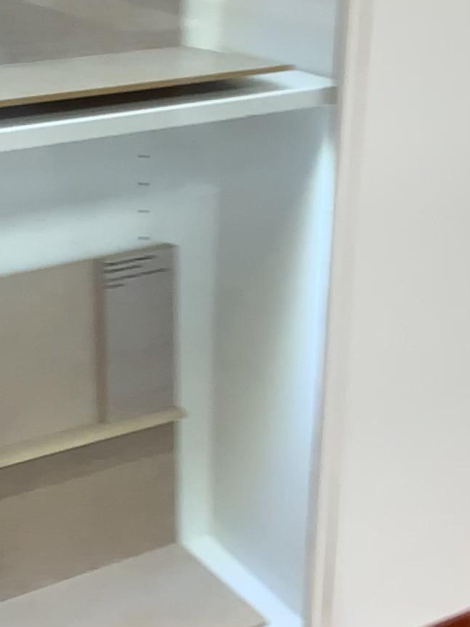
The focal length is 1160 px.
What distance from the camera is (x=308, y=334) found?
188 centimetres

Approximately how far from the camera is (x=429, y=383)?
2017 mm

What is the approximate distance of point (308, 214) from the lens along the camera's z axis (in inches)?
71.9

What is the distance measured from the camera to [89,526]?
83.9 inches

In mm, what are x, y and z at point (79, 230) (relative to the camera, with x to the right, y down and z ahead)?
(-263, -140, 1952)

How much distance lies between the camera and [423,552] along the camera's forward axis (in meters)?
2.18

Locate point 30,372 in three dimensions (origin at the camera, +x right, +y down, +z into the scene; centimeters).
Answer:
(-35, 10, 197)

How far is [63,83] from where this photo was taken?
5.21 ft

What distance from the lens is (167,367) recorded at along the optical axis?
2.16 metres

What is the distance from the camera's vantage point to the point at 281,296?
2039mm

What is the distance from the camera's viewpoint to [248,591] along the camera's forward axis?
209cm
